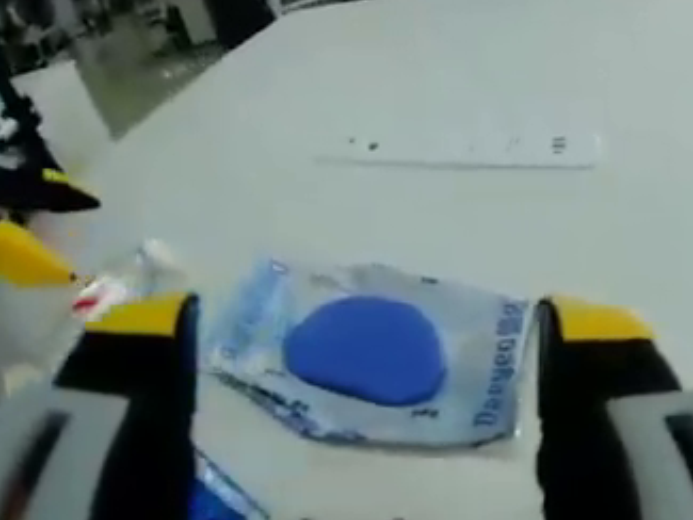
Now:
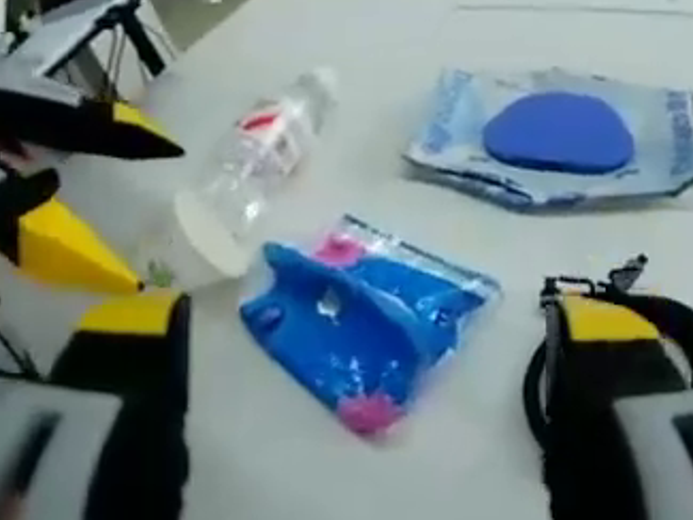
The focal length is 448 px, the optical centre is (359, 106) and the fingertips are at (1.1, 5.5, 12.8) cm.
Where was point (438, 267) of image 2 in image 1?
[217, 480]
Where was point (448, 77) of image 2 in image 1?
[264, 268]
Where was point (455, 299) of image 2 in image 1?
[226, 516]
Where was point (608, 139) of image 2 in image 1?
[414, 367]
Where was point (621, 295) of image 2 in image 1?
out of view
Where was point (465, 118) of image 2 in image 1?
[272, 320]
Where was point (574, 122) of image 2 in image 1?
[381, 340]
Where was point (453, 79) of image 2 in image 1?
[268, 271]
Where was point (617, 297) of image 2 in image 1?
out of view
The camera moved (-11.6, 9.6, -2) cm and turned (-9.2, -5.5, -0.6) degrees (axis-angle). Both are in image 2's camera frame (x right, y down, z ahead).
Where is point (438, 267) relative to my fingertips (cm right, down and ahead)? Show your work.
Same point in image 1: (217, 480)
Lens distortion: too large to triangulate
Depth by eye: about 25.4 cm
Right of the camera: about 4.7 cm
Down from the camera: about 9.7 cm
From the fingertips = (right, down, depth) - fingertips = (4.7, 9.7, 25.4) - (1.1, 5.5, 12.8) = (3.6, 4.2, 12.6) cm
Between the fingers? no
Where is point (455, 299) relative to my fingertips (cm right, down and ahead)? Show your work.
Same point in image 1: (226, 516)
Lens distortion: too large to triangulate
Depth by eye: about 22.7 cm
Right of the camera: about 5.3 cm
Down from the camera: about 10.6 cm
From the fingertips = (right, down, depth) - fingertips = (5.3, 10.6, 22.7) - (1.1, 5.5, 12.8) = (4.2, 5.1, 9.9) cm
Between the fingers? no
